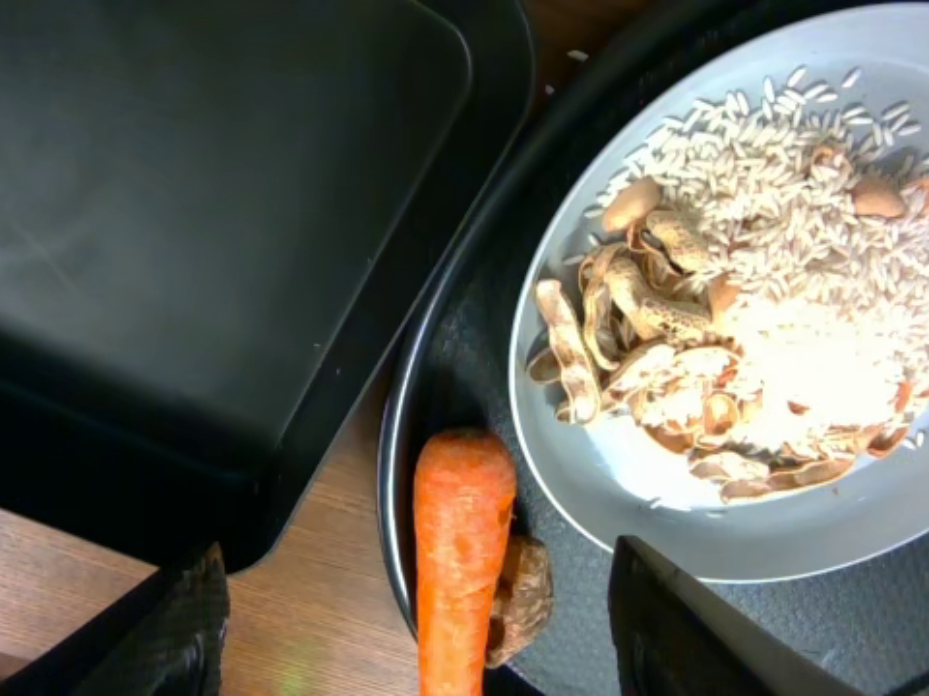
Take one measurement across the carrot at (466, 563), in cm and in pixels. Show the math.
True size: about 2.7 cm
Edges: (417, 563), (502, 563)
Size in the image = 502 - 417 = 85 px
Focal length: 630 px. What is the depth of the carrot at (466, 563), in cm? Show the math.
Depth = focal length * true size / size in the image = 630 * 2.7 / 85 = 20.0 cm
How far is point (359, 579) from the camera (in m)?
0.250
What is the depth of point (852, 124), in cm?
17.9
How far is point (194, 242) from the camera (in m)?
0.194
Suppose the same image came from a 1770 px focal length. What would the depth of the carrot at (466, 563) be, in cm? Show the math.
Depth = focal length * true size / size in the image = 1770 * 2.7 / 85 = 56.2 cm
